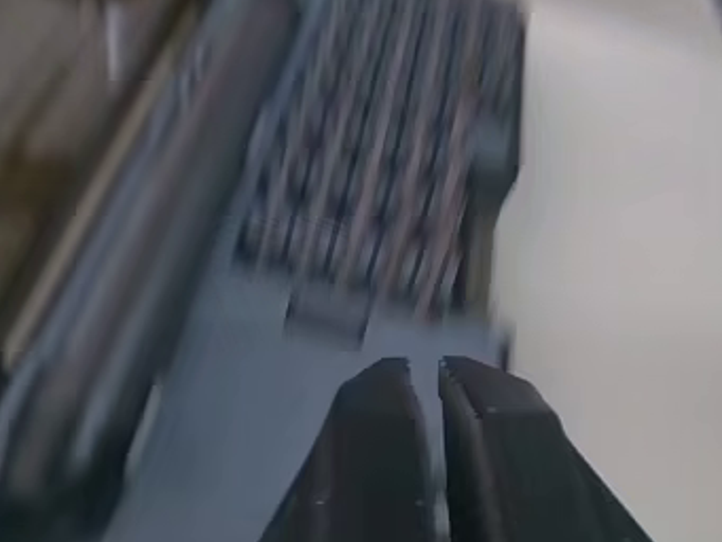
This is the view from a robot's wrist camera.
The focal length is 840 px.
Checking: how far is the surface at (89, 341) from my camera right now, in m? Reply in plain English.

The surface at (89, 341) has a depth from the camera of 0.120 metres.

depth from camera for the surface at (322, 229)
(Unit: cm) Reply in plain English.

The distance from the camera to the surface at (322, 229) is 16.4 centimetres.

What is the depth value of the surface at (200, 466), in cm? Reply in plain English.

The depth of the surface at (200, 466) is 12.0 centimetres.

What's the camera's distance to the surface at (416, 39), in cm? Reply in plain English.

The surface at (416, 39) lies at roughly 21.3 centimetres from the camera.

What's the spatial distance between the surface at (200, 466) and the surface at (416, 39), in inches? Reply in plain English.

A straight line from the surface at (200, 466) to the surface at (416, 39) would be 5.2 inches long.

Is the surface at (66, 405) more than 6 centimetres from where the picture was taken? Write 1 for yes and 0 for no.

1

